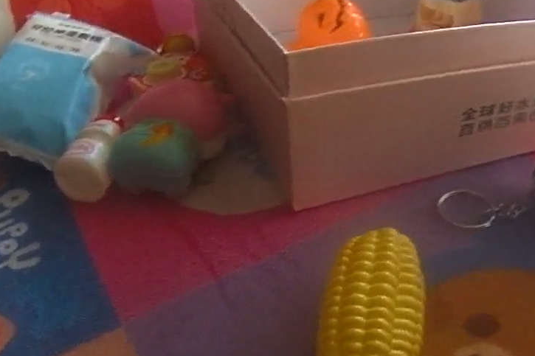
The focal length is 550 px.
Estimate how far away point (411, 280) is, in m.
0.162
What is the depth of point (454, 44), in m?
0.201
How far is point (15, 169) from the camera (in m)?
0.269
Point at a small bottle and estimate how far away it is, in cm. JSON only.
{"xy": [87, 160], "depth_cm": 22.7}
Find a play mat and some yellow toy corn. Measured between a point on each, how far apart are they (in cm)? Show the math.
Play mat: pixel (172, 270), depth ≈ 20.8 cm
Yellow toy corn: pixel (371, 322), depth ≈ 14.9 cm
Gap across the image ≈ 7.0 cm
Depth gap = 20.8 − 14.9 = 5.9 cm
Total distance = √(gap across the image² + depth gap²) = √(7.0² + 5.9²) = 9.2 cm
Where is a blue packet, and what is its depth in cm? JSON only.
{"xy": [39, 86], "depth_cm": 25.0}
